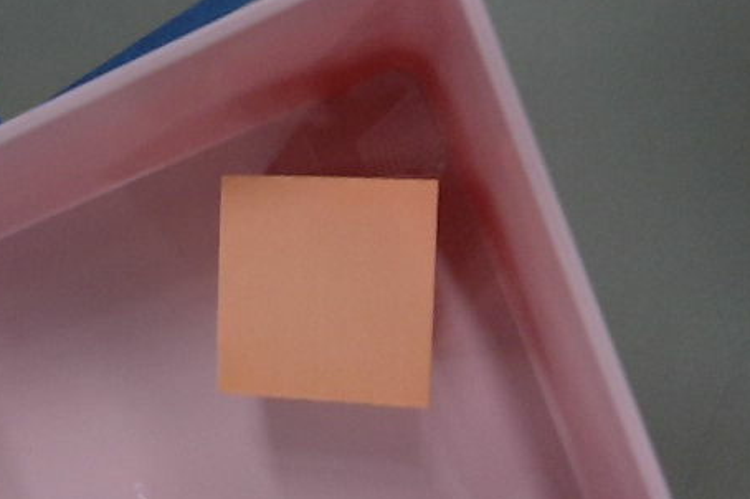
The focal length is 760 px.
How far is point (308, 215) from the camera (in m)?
0.24
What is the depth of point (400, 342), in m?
0.23
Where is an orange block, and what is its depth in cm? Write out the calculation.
Location: (327, 258)
Endpoints: (323, 398), (329, 177)
Size in the image = √((329 - 323)² + (398 - 177)²) = 221 px
Actual size ≈ 7.0 cm
Depth = focal length · actual size / size in the image = 760 · 7.0 / 221 = 24.1 cm
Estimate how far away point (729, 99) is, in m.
0.27
